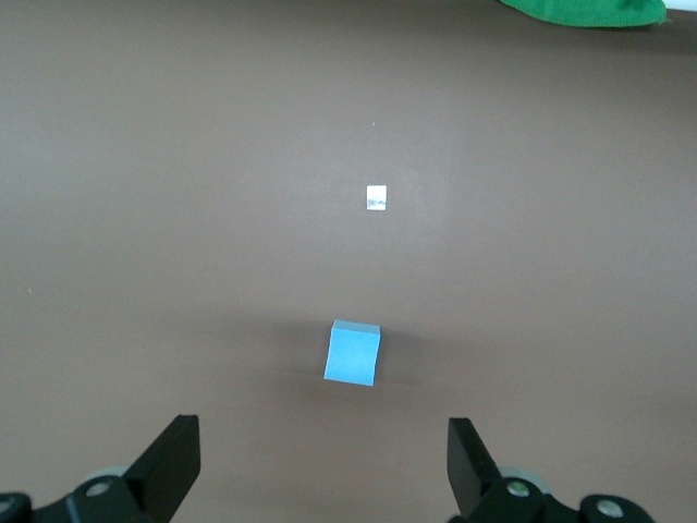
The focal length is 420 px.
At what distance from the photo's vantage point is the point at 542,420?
0.548m

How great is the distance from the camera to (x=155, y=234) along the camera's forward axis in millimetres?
543

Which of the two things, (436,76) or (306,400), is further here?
(306,400)

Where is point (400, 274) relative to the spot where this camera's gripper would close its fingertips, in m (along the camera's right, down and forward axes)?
(0.072, -0.052, 0.375)

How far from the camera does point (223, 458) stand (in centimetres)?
55.9

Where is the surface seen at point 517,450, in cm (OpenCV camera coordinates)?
(21.8, 24.2, 55.0)

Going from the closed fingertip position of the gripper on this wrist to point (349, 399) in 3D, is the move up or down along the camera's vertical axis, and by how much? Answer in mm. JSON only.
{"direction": "down", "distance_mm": 112}

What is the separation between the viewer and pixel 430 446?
552mm

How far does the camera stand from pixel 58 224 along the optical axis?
0.546m

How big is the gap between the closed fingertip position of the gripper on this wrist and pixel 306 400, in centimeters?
40.8

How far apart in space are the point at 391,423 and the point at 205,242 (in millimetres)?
337

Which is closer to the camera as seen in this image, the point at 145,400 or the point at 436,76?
the point at 436,76

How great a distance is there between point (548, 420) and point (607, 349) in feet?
0.390

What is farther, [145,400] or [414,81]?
[145,400]

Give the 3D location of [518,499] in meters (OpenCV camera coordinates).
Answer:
(0.040, 0.056, 0.100)

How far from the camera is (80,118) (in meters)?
0.532

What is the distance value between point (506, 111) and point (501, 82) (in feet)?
0.118

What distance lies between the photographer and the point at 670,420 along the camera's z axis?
545mm

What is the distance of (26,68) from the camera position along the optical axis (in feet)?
1.729

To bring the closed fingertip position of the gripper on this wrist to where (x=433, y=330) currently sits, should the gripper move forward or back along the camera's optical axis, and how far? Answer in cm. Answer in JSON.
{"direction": "forward", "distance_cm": 38.0}

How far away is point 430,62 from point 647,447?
1.861 ft

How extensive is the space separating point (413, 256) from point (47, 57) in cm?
52.3

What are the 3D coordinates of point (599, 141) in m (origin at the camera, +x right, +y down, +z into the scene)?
(0.306, -0.155, 0.518)

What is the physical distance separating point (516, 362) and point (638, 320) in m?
0.164

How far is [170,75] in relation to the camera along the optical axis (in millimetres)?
524
